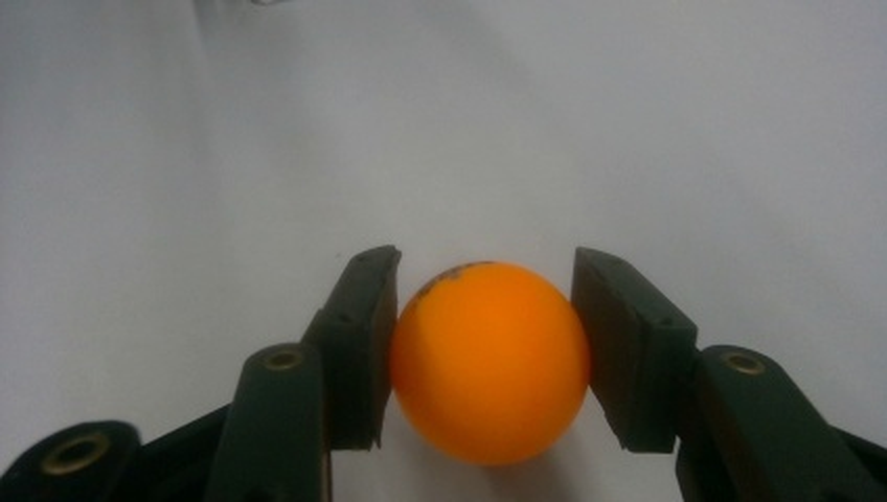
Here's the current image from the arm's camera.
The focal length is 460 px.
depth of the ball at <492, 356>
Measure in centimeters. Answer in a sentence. The ball at <492, 356> sits 6.6 centimeters from the camera.
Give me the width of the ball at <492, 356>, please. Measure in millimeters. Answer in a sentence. Width-wise, the ball at <492, 356> comes in at 33 millimeters.
